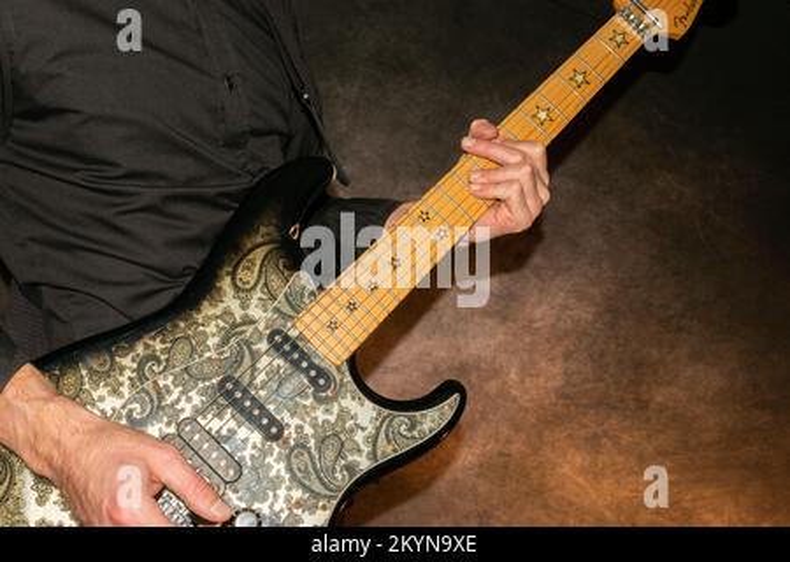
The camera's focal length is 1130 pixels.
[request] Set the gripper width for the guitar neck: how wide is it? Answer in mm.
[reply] Approx. 56 mm.
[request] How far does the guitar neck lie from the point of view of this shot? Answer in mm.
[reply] Approx. 1178 mm.
